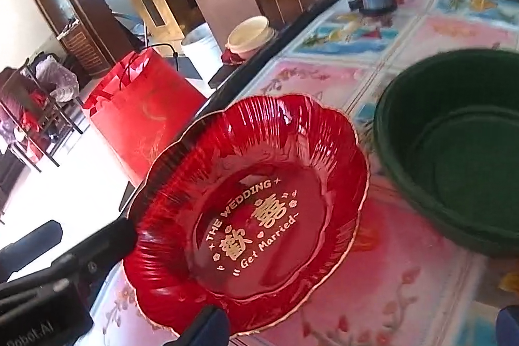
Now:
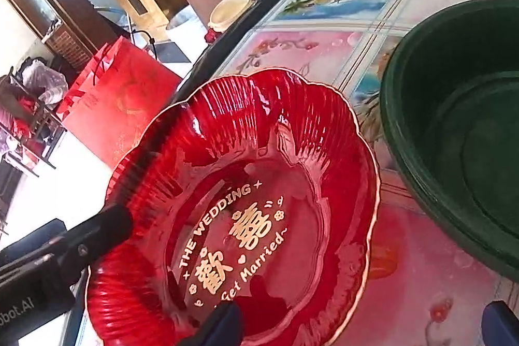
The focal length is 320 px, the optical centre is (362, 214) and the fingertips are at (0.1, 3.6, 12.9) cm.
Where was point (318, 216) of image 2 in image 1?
[323, 205]
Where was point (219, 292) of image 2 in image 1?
[239, 259]
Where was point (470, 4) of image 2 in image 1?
[453, 52]
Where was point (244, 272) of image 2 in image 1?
[261, 244]
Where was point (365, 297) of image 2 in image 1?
[350, 262]
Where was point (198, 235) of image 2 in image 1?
[224, 216]
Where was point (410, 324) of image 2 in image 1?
[386, 285]
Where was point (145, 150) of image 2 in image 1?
[184, 147]
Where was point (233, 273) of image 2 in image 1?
[252, 245]
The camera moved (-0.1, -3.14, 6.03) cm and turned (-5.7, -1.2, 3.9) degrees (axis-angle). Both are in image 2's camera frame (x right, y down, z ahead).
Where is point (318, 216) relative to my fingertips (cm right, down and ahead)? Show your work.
Match in image 1: (323, 205)
Lens distortion: small
With the camera's turn undone = (323, 205) rotated by (5.7, 1.2, -3.9) degrees = (328, 175)
Disparity in y = 175 − 216 = -41 px
Pixels from centre = 175 − 214 = -39 px
Depth = (focal length × move down − pixels from centre × move ahead) ÷ disparity = (320 × (-3.14) − (-39) × 6.03) ÷ (-41) = (-1004.8 − (-235.17)) ÷ (-41) = -769.63 ÷ (-41) = 18.8 cm
Right of the camera = (x − centre x) × depth ÷ focal length = (318 − 362) × 18.8 ÷ 320 = -2.6 cm
Down from the camera = (y − centre y) × depth ÷ focal length = (216 − 214) × 18.8 ÷ 320 = 0.1 cm
From the fingertips = (right, down, depth) − fingertips = (-2.6, 0.1, 18.8) − (0.1, 3.6, 12.9) = (-2.7, -3.5, 5.9) cm
Would the fingertips close on that exact spot? no
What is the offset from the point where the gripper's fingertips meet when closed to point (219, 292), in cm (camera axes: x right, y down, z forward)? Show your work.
Match in image 1: (239, 259)
Lens distortion: too large to triangulate
Estimated depth ≈ 17.5 cm
Right of the camera ≈ -8.7 cm
Down from the camera ≈ 4.7 cm
From the fingertips = (right, down, depth) − fingertips = (-8.7, 4.7, 17.5) − (0.1, 3.6, 12.9) = (-8.8, 1.1, 4.6) cm
Would the fingertips close on that exact spot? no
